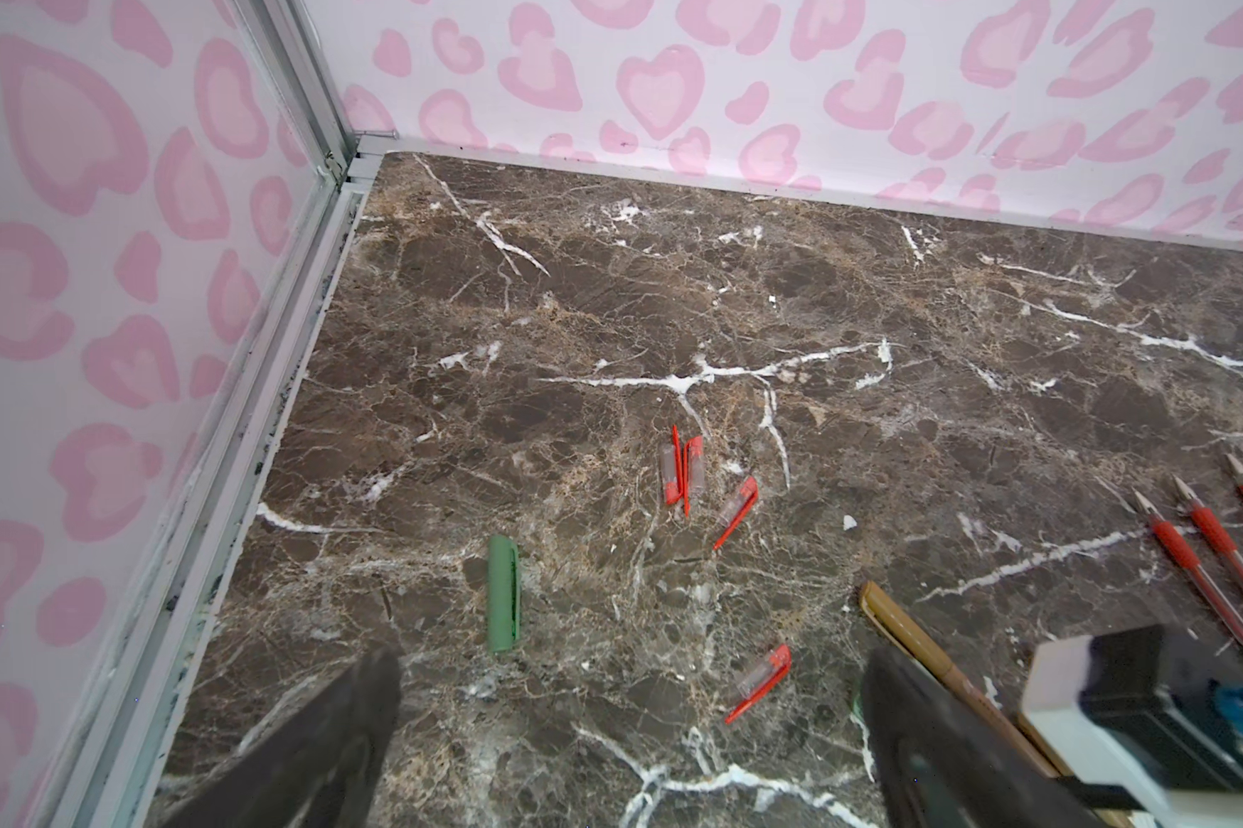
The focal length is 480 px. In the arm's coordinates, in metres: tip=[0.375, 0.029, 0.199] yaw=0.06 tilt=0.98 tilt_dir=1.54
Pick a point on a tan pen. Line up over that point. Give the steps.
Tan pen: at (882, 610)
Spot straight below the gripper: (588, 677)
Error right in the picture ≈ 0.172 m
Error up in the picture ≈ 0.031 m
Picture right, in the arm's axes = (cos(yaw), sin(yaw)) = (cos(0.06), sin(0.06)) = (0.998, 0.060)
Picture up, in the arm's axes = (-sin(yaw), cos(yaw)) = (-0.060, 0.998)
Move = error right × picture right + error up × picture up = 0.172 × (0.998, 0.060) + 0.031 × (-0.060, 0.998) = (0.170, 0.041) m
Goal = tip + move = (0.375, 0.029) + (0.170, 0.041) = (0.545, 0.070) m
Distance to move = √(0.170² + 0.041²) = 0.175 m
Lined up before the move (within 0.02 m)? 0.175 ≥ 0.02, so no
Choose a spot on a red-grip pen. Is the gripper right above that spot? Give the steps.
Red-grip pen: at (1161, 527)
Spot straight below the gripper: (588, 677)
Error right in the picture ≈ 0.399 m
Error up in the picture ≈ 0.083 m
Picture right, in the arm's axes = (cos(yaw), sin(yaw)) = (cos(0.06), sin(0.06)) = (0.998, 0.060)
Picture up, in the arm's axes = (-sin(yaw), cos(yaw)) = (-0.060, 0.998)
Move = error right × picture right + error up × picture up = 0.399 × (0.998, 0.060) + 0.083 × (-0.060, 0.998) = (0.393, 0.107) m
Goal = tip + move = (0.375, 0.029) + (0.393, 0.107) = (0.768, 0.136) m
Distance to move = √(0.393² + 0.107²) = 0.407 m
Lined up (within 0.02 m)? 0.407 ≥ 0.02, so no
